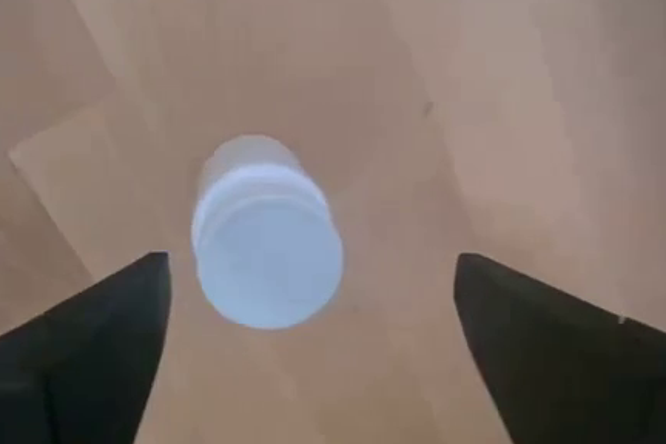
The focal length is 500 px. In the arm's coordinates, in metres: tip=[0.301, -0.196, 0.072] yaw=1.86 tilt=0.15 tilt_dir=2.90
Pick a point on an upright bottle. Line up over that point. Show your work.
Upright bottle: at (267, 244)
Going straight down, the gripper lands at: (302, 270)
Offset right in the picture ≈ -0.009 m
Offset up in the picture ≈ 0.007 m
Picture right, in the arm's axes = (cos(yaw), sin(yaw)) = (cos(1.86), sin(1.86)) = (-0.285, 0.958)
Picture up, in the arm's axes = (-sin(yaw), cos(yaw)) = (-0.958, -0.285)
Move = offset right · picture right + offset up · picture up = -0.009 · (-0.285, 0.958) + 0.007 · (-0.958, -0.285) = (-0.004, -0.011) m
Target = tip + move = (0.301, -0.196) + (-0.004, -0.011) = (0.297, -0.207) m
Length of the move = √((-0.004)² + (-0.011)²) = 0.012 m
Lined up before the move (within 0.02 m)? 0.012 < 0.02, so yes
